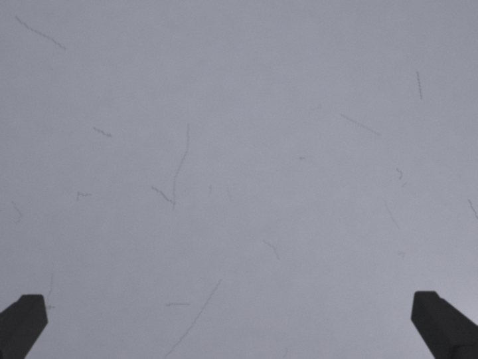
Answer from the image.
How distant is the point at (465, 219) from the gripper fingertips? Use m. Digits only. 0.118
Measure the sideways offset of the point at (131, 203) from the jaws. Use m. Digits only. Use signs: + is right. -0.033
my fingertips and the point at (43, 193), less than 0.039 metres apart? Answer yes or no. no
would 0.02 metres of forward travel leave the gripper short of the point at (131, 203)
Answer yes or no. yes
